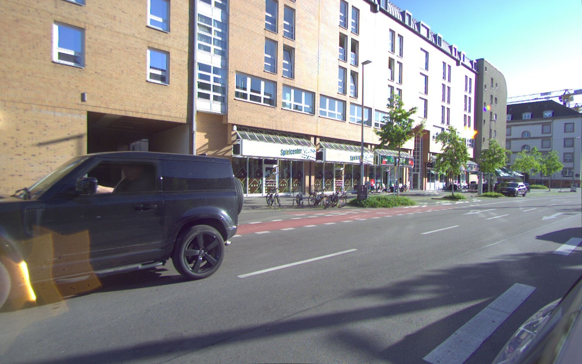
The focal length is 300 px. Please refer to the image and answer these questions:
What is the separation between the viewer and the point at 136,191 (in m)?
4.12

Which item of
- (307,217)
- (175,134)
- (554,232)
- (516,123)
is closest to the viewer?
(554,232)

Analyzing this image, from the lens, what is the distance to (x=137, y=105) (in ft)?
50.9

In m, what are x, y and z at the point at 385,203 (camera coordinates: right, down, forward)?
(6.06, 1.47, 18.60)

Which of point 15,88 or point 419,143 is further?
point 419,143

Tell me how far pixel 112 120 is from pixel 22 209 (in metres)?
16.1

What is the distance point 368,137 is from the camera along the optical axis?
28.4 meters

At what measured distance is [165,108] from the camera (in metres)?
16.4

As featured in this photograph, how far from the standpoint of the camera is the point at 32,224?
11.1ft

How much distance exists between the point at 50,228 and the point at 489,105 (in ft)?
190

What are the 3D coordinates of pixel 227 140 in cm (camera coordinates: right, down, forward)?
(-386, -238, 1955)

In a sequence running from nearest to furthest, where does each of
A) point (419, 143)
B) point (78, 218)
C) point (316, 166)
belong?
point (78, 218)
point (316, 166)
point (419, 143)

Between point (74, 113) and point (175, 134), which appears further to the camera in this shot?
point (175, 134)

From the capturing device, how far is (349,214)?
44.5 feet

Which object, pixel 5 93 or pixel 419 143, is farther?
pixel 419 143

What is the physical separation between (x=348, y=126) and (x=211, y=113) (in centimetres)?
1270

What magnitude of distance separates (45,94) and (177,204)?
42.8 feet

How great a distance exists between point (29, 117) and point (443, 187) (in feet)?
142

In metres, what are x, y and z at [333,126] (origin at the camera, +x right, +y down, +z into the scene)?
(3.92, -4.20, 25.22)

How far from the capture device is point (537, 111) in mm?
70415

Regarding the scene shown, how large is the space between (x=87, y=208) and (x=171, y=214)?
1.03m

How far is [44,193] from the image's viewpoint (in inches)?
168

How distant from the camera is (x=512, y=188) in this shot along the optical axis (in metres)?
34.2
